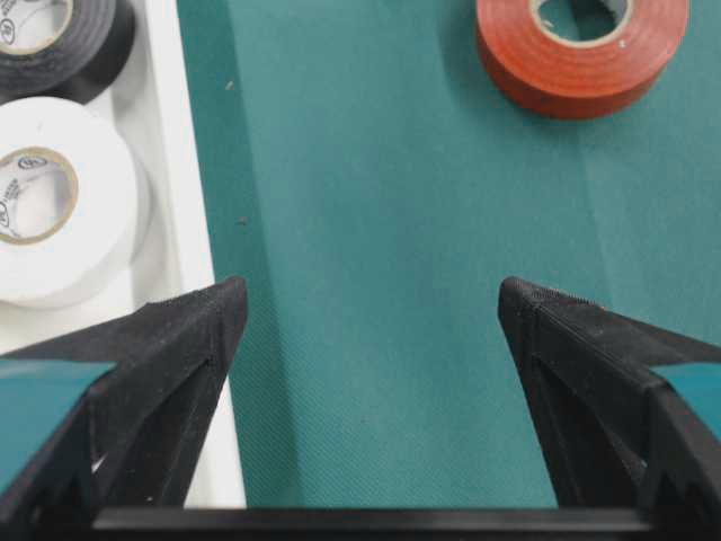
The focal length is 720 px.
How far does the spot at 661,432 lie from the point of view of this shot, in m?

0.087 m, roughly.

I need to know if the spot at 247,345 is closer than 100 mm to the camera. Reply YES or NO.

NO.

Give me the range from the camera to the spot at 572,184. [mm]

258 mm, roughly.

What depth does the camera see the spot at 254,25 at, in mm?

Close to 285 mm.

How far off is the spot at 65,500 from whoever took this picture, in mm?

The camera is 91 mm from the spot at 65,500.

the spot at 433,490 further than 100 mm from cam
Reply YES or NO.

YES.

